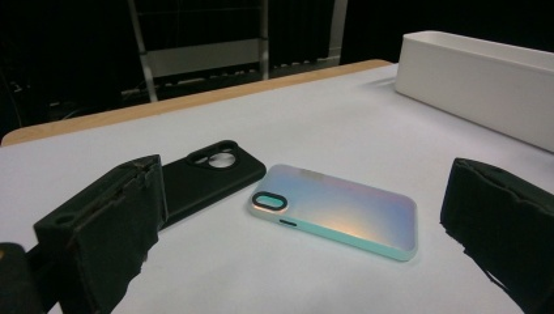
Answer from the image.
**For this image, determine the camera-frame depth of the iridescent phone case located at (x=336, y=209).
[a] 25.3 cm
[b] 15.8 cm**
[a]

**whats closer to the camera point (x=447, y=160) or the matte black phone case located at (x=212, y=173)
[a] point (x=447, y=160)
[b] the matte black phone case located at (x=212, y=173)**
[b]

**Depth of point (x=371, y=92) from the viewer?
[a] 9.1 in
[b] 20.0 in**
[b]

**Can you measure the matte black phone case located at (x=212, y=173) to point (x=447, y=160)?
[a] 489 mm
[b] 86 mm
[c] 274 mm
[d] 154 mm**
[c]

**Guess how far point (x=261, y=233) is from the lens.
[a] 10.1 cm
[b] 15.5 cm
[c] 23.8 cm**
[c]

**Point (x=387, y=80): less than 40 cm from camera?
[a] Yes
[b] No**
[b]

